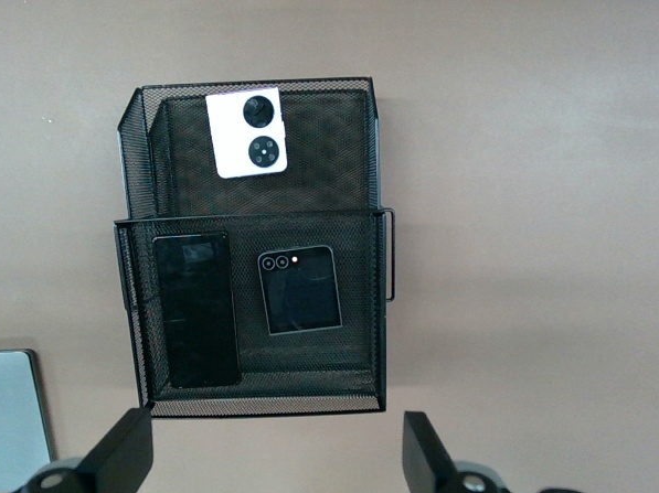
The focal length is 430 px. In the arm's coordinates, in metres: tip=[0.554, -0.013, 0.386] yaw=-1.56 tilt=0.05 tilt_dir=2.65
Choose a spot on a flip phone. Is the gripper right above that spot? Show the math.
Flip phone: pixel (301, 289)
Going straight down, the gripper lands at: (302, 287)
Offset right in the picture ~ 0.000 m
Offset up in the picture ~ -0.002 m
Picture right, in the arm's axes = (cos(yaw), sin(yaw)) = (cos(-1.56), sin(-1.56)) = (0.011, -1.000)
Picture up, in the arm's axes = (-sin(yaw), cos(yaw)) = (1.000, 0.011)
Move = offset right * picture right + offset up * picture up = 0.000 * (0.011, -1.000) + (-0.002) * (1.000, 0.011) = (-0.002, 0.000) m
Target = tip + move = (0.554, -0.013) + (-0.002, 0.000) = (0.552, -0.013) m
Length of the move = sqrt((-0.002)**2 + 0.000**2) = 0.002 m
Lined up (within 0.02 m)? 0.002 < 0.02, so yes
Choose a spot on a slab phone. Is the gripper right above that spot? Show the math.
Slab phone: pixel (195, 309)
Going straight down, the gripper lands at: (302, 287)
Offset right in the picture ~ -0.105 m
Offset up in the picture ~ -0.024 m
Picture right, in the arm's axes = (cos(yaw), sin(yaw)) = (cos(-1.56), sin(-1.56)) = (0.011, -1.000)
Picture up, in the arm's axes = (-sin(yaw), cos(yaw)) = (1.000, 0.011)
Move = offset right * picture right + offset up * picture up = -0.105 * (0.011, -1.000) + (-0.024) * (1.000, 0.011) = (-0.025, 0.105) m
Target = tip + move = (0.554, -0.013) + (-0.025, 0.105) = (0.529, 0.092) m
Length of the move = sqrt((-0.025)**2 + 0.105**2) = 0.108 m
Lined up (within 0.02 m)? 0.108 >= 0.02, so no
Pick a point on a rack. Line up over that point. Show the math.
Rack: pixel (335, 165)
Going straight down, the gripper lands at: (302, 287)
Offset right in the picture ~ 0.037 m
Offset up in the picture ~ 0.122 m
Picture right, in the arm's axes = (cos(yaw), sin(yaw)) = (cos(-1.56), sin(-1.56)) = (0.011, -1.000)
Picture up, in the arm's axes = (-sin(yaw), cos(yaw)) = (1.000, 0.011)
Move = offset right * picture right + offset up * picture up = 0.037 * (0.011, -1.000) + 0.122 * (1.000, 0.011) = (0.122, -0.036) m
Target = tip + move = (0.554, -0.013) + (0.122, -0.036) = (0.676, -0.049) m
Length of the move = sqrt(0.122**2 + (-0.036)**2) = 0.127 m
Lined up before the move (within 0.02 m)? 0.127 >= 0.02, so no
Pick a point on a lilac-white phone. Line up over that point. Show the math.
Lilac-white phone: pixel (247, 132)
Going straight down, the gripper lands at: (302, 287)
Offset right in the picture ~ -0.054 m
Offset up in the picture ~ 0.150 m
Picture right, in the arm's axes = (cos(yaw), sin(yaw)) = (cos(-1.56), sin(-1.56)) = (0.011, -1.000)
Picture up, in the arm's axes = (-sin(yaw), cos(yaw)) = (1.000, 0.011)
Move = offset right * picture right + offset up * picture up = -0.054 * (0.011, -1.000) + 0.150 * (1.000, 0.011) = (0.149, 0.056) m
Target = tip + move = (0.554, -0.013) + (0.149, 0.056) = (0.703, 0.043) m
Length of the move = sqrt(0.149**2 + 0.056**2) = 0.159 m
Lined up before the move (within 0.02 m)? 0.159 >= 0.02, so no
